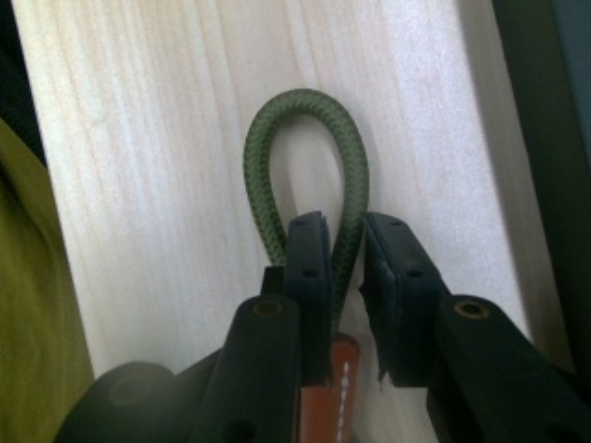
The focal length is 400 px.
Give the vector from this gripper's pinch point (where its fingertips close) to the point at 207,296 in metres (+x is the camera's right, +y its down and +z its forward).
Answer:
(-0.039, 0.016, 0.008)

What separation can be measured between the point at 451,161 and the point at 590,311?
0.051m

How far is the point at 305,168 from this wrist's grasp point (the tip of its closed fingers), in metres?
0.024

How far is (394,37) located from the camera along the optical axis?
109 mm

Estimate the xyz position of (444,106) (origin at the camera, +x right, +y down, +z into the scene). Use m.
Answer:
(0.041, -0.032, 0.108)

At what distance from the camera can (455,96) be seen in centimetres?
10.7

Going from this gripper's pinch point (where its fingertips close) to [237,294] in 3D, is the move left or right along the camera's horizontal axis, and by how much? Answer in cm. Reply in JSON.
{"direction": "left", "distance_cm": 3.0}

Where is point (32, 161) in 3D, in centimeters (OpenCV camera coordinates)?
(-13.6, -3.1, 21.1)

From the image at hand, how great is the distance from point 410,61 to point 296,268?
70 mm

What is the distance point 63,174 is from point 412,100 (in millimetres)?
106

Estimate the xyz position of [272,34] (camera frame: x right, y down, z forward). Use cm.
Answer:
(-0.6, -5.3, 11.3)

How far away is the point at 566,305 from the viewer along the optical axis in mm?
105

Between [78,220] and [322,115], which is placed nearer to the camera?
[322,115]

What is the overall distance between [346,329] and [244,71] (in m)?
0.077

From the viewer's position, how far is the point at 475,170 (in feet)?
0.353

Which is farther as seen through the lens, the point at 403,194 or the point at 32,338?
the point at 32,338

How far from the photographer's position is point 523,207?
0.106 m

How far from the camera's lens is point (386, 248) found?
0.080 metres

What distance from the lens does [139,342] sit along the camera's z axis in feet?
0.408

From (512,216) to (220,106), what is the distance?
0.087 metres

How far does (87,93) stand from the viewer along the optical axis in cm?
12.2

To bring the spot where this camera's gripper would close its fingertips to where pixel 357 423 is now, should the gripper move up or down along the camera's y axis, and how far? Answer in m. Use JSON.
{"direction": "down", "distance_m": 0.053}

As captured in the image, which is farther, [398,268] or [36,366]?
[36,366]

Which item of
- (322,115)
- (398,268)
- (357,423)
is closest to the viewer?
(398,268)

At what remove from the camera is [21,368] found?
18.1cm

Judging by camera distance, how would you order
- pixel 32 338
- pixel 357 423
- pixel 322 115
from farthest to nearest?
pixel 32 338 → pixel 357 423 → pixel 322 115

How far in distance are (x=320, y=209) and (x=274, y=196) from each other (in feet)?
0.051
